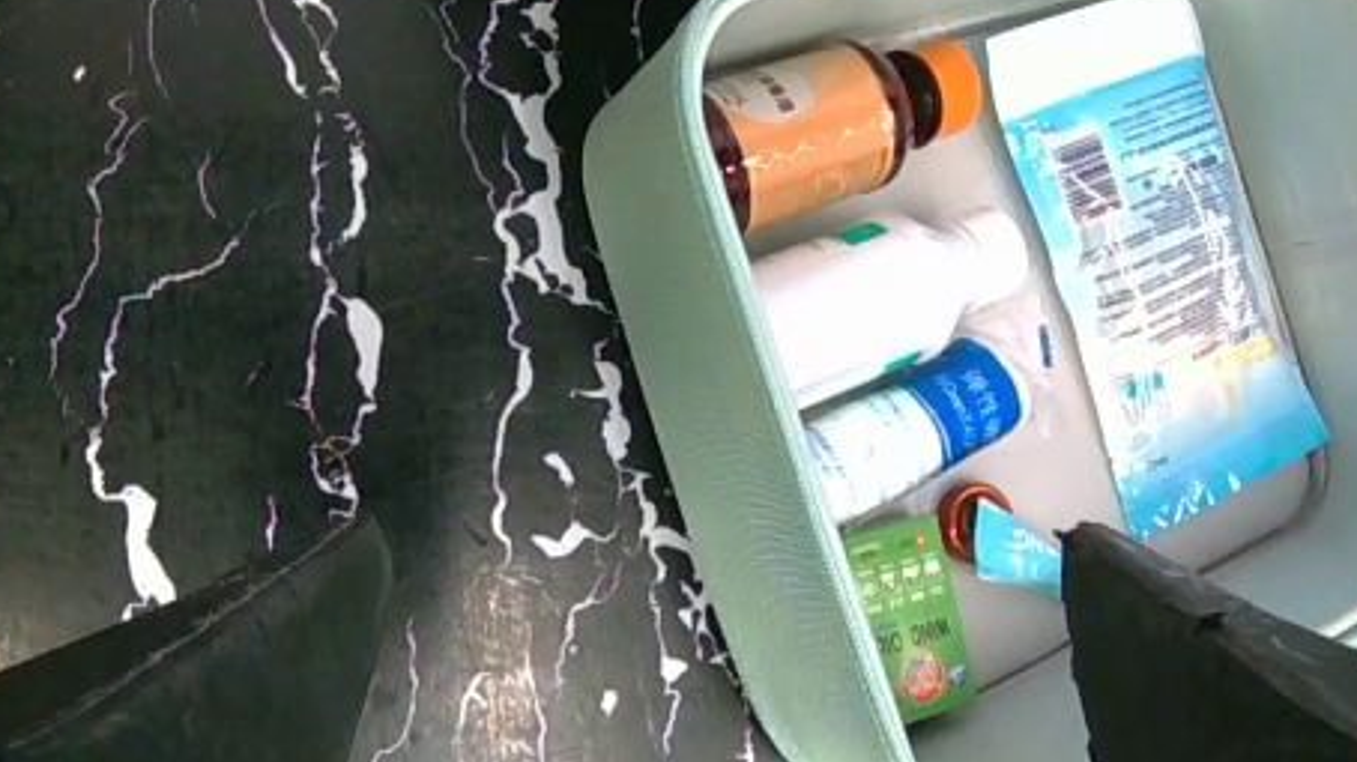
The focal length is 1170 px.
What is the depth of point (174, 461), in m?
0.295
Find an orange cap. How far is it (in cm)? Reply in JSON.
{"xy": [960, 88], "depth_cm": 34.6}
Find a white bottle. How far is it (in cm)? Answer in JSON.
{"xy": [862, 303], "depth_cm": 32.0}
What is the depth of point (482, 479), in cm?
32.5
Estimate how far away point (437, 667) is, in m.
0.316
